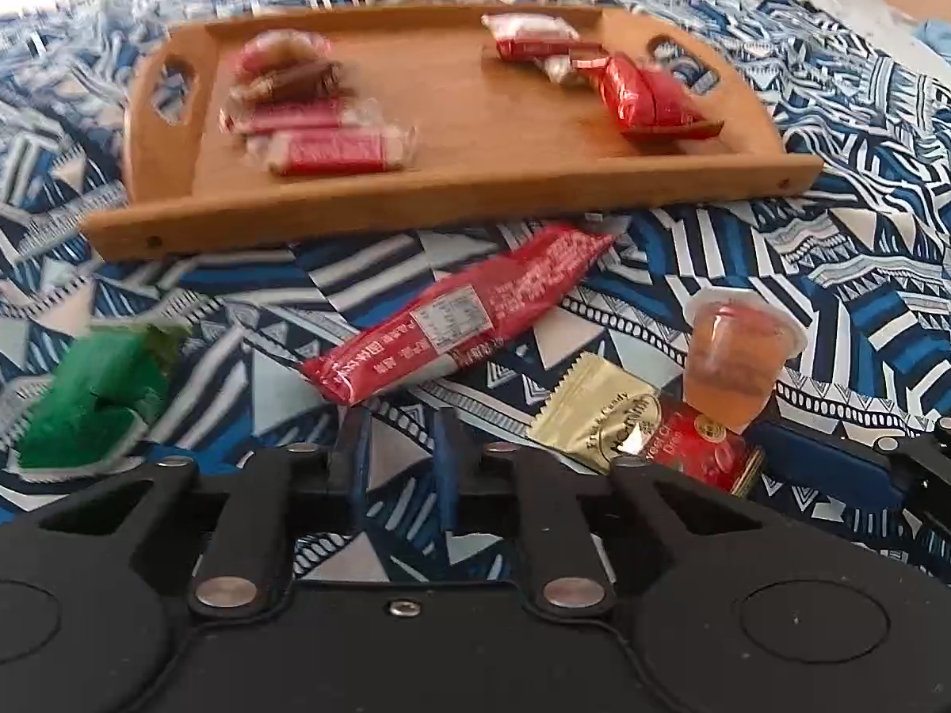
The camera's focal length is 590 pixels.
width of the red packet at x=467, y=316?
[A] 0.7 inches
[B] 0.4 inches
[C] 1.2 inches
C
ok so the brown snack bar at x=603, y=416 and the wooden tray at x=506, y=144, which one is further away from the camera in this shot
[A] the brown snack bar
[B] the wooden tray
B
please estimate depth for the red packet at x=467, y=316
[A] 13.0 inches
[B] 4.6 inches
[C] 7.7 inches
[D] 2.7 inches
C
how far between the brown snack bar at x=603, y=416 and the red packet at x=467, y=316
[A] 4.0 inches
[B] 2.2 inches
B
